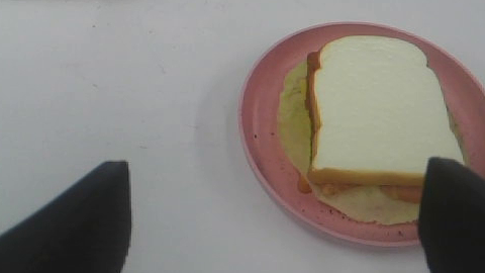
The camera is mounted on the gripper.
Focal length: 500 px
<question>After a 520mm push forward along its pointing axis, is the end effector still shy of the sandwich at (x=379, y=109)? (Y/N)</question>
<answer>N</answer>
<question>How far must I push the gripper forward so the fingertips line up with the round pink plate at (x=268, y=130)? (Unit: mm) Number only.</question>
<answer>268</answer>
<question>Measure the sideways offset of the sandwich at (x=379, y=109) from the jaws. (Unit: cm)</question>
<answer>right 8.2</answer>
